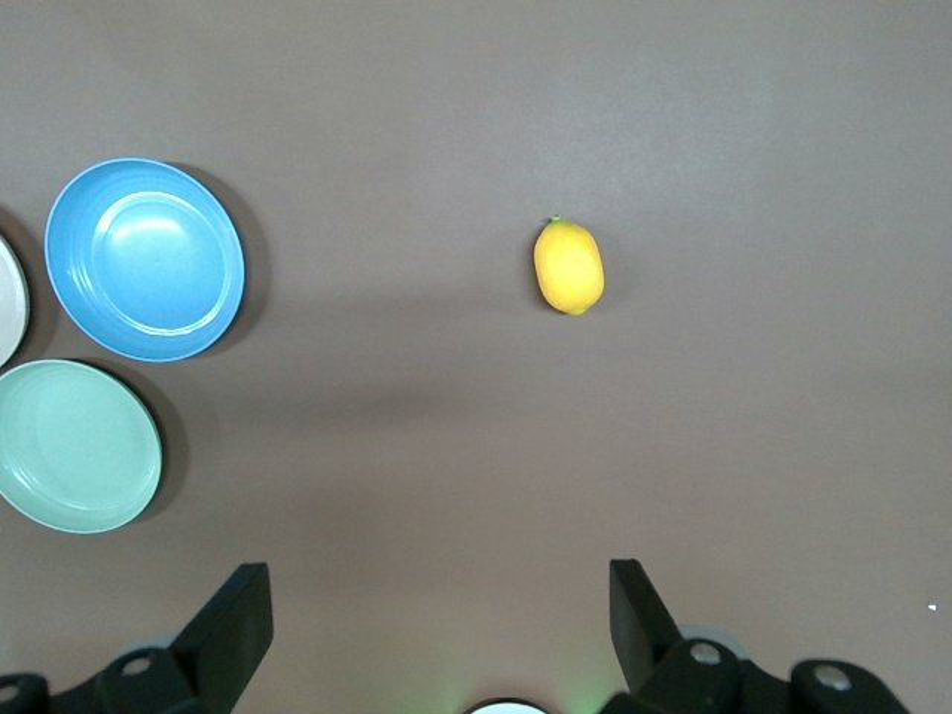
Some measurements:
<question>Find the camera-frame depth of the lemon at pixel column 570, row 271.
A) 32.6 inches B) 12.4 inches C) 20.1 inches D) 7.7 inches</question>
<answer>C) 20.1 inches</answer>
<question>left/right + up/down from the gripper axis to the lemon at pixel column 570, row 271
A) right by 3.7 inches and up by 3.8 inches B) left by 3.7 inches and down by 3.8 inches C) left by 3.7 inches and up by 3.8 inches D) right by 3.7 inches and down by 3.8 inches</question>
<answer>A) right by 3.7 inches and up by 3.8 inches</answer>
